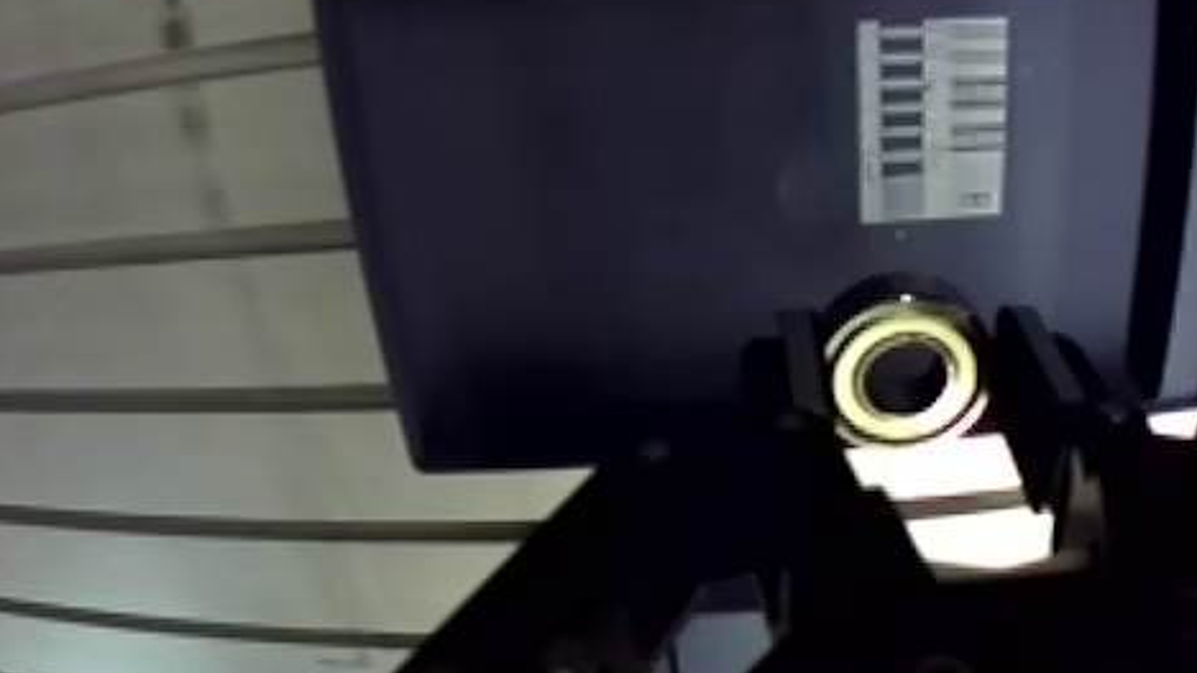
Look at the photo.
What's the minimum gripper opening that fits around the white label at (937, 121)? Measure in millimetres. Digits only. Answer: 36
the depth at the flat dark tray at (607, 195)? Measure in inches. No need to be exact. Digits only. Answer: 9
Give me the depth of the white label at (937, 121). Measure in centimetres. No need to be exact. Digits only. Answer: 23
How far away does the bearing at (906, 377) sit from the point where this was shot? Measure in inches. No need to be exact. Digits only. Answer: 7
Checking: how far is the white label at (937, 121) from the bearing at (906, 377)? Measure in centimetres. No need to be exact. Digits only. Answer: 7
